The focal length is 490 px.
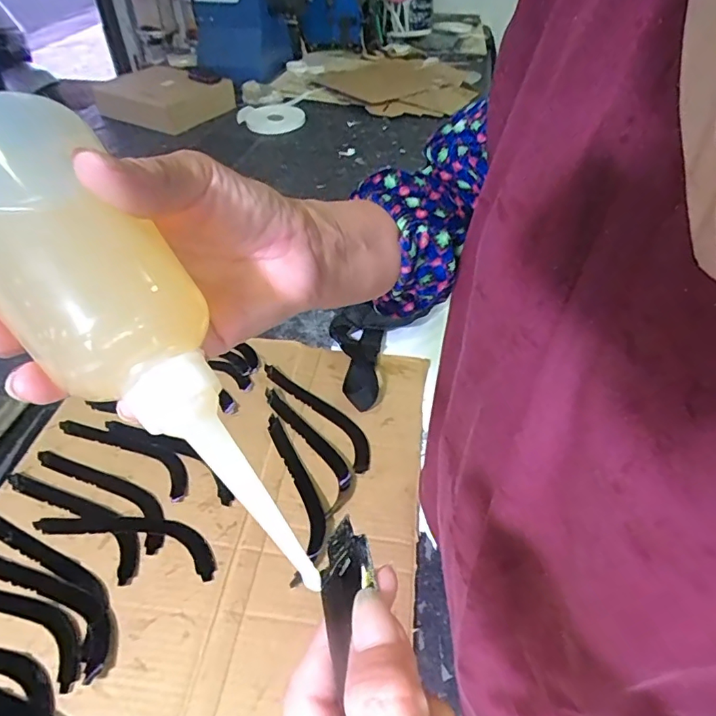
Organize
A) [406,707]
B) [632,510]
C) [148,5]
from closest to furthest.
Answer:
[406,707] < [632,510] < [148,5]

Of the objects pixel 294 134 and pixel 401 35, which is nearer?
pixel 294 134

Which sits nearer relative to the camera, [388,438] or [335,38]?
[388,438]

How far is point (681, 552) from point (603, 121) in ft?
0.557

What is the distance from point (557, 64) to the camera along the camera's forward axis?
223 mm

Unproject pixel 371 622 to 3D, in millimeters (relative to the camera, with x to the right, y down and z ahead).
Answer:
(4, 79, 147)

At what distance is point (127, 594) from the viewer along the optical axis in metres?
0.488

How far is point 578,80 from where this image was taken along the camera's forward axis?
8.32 inches

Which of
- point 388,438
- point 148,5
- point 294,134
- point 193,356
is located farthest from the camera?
point 148,5

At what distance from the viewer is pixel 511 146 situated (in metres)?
0.251

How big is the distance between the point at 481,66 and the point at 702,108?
205.7 centimetres

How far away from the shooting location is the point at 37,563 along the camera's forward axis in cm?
51.5

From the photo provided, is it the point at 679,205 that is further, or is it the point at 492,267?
the point at 492,267

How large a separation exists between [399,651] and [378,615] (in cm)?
1.4

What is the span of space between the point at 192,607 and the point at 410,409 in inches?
13.82

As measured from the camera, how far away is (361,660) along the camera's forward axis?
13.5 centimetres

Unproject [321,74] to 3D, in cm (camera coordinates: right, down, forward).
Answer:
(-13.5, -103.9, 180.1)

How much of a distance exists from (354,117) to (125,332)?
1.570 meters

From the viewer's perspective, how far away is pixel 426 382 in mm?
715

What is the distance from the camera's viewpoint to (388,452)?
0.618 m

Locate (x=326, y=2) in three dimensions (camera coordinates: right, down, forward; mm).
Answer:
(-114, -1288, 1780)

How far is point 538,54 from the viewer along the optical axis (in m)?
0.235

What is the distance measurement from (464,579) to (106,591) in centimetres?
36.5
